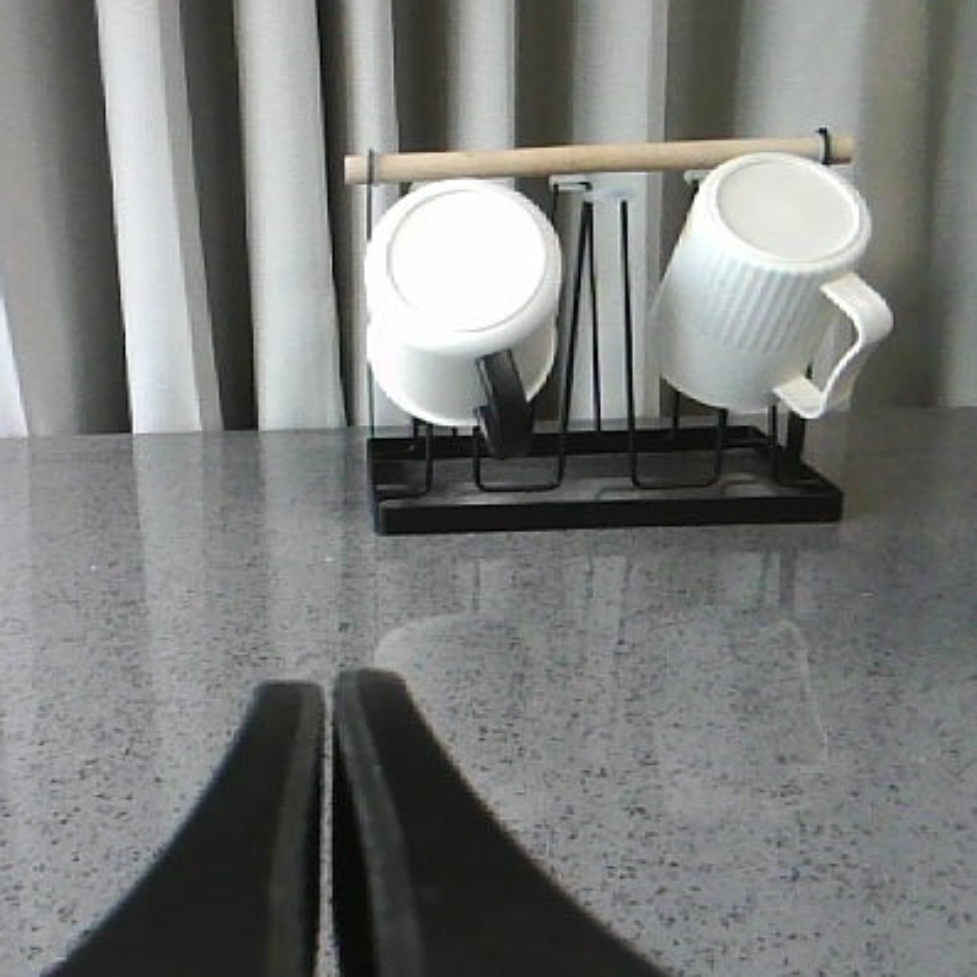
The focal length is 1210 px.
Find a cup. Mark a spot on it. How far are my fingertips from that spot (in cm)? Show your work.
Where the fingertips would meet: pixel (342, 805), depth ≈ 11.6 cm
Cup: pixel (776, 232), depth ≈ 53.1 cm
Forward = object depth - fingertip depth = 53.1 - 11.6 = 41.5 cm
Right of the fingertips ≈ 18.8 cm
Down from the fingertips ≈ -13.2 cm
Total distance = sqrt(forward^2 + right^2 + down^2) = sqrt(41.5^2 + 18.8^2 + (-13.2)^2) = 47.4 cm
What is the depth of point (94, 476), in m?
0.70
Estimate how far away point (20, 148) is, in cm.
74.9
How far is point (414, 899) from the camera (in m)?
0.08
